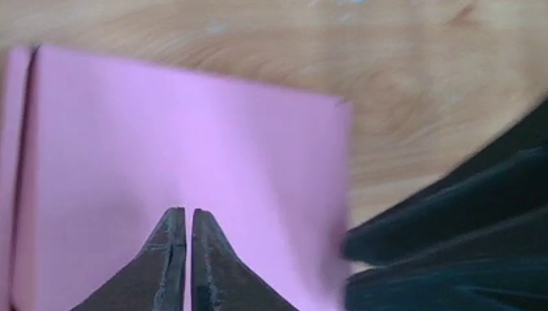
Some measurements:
i need the depth for the spot at (32, 84)
15.2 centimetres
For this image, determine the depth of the spot at (329, 40).
25.7 centimetres
Report the point-to-point distance between the spot at (329, 40) and the spot at (32, 84).
14.3 centimetres
